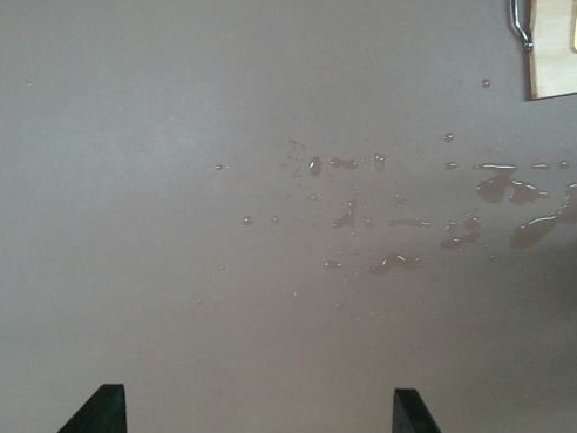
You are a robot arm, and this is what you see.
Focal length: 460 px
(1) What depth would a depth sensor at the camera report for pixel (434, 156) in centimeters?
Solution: approx. 59.2 cm
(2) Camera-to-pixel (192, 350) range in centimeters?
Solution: approx. 63.9 cm
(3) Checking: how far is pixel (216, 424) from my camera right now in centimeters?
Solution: approx. 65.4 cm
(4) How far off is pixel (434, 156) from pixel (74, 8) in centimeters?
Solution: approx. 49.0 cm
